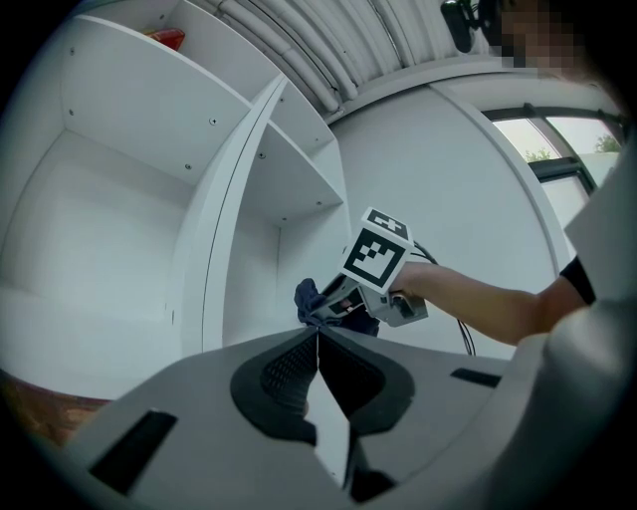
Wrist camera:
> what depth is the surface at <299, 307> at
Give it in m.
0.259 m or so.
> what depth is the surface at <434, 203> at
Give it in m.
0.547 m or so.
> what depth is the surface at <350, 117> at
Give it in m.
1.007 m or so.
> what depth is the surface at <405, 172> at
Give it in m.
0.651 m or so.
